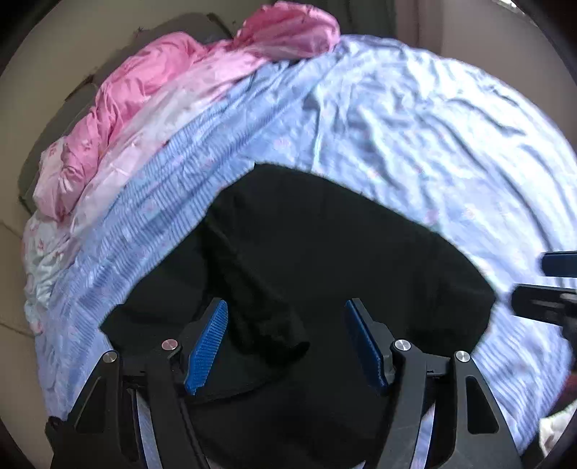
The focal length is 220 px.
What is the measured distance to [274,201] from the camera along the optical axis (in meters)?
0.235

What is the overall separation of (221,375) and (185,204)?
0.230 m

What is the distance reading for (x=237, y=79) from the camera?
0.398 metres

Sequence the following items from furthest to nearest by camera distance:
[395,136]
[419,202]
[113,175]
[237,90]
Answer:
[237,90]
[113,175]
[395,136]
[419,202]

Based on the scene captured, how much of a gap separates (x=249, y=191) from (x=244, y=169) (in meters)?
0.069

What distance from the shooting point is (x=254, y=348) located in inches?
6.23

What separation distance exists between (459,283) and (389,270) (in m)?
0.074

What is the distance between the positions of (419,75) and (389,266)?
456 millimetres

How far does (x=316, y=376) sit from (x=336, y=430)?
0.175 ft

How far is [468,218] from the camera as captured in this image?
0.193 metres

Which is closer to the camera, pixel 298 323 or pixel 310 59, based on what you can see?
pixel 298 323

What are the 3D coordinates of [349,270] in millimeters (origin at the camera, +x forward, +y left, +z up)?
(185, -55, -22)

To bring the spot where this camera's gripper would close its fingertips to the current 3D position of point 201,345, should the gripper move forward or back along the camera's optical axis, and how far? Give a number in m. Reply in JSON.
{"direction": "back", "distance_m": 0.053}

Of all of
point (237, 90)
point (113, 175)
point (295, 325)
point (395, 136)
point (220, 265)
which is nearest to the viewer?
point (295, 325)

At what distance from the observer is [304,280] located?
194 millimetres

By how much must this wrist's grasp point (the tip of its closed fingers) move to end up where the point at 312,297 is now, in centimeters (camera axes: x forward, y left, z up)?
(5.4, -2.3, -1.0)

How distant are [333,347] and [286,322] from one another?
4.9cm

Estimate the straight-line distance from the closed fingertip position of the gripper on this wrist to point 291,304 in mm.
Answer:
60

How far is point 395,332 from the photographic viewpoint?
0.156 metres

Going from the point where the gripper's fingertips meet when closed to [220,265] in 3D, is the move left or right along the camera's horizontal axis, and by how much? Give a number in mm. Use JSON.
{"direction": "left", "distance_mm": 55}

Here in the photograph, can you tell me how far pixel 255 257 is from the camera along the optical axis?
0.214m

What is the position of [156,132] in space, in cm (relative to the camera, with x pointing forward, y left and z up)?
(35.1, 25.9, 22.5)

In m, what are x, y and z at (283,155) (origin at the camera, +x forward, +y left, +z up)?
(0.282, 0.004, 0.119)

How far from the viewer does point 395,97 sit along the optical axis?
295 millimetres

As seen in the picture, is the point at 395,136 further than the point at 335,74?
No

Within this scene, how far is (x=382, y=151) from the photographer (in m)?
0.255

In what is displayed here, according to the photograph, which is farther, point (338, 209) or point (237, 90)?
point (237, 90)
